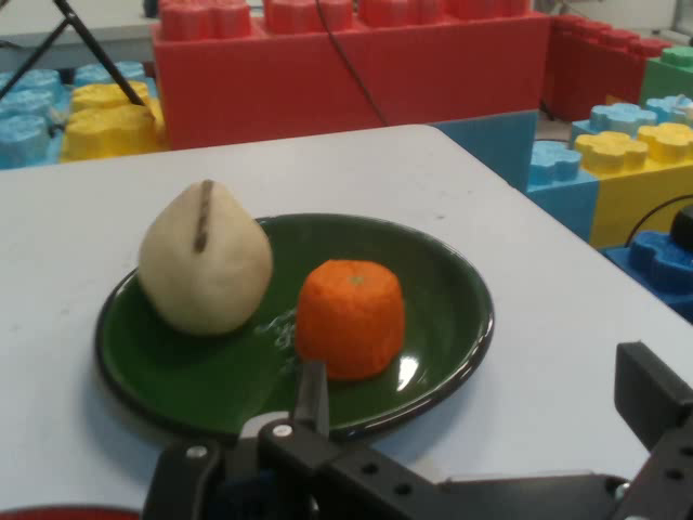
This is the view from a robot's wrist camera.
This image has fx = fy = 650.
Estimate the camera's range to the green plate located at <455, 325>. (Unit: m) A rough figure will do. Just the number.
0.39

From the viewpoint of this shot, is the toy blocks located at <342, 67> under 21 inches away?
Nope.

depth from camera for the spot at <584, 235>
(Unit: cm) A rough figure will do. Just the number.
127

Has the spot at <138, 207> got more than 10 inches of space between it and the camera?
Yep.

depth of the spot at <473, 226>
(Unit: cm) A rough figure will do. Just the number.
53

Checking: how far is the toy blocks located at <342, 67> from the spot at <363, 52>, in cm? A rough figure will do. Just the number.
4

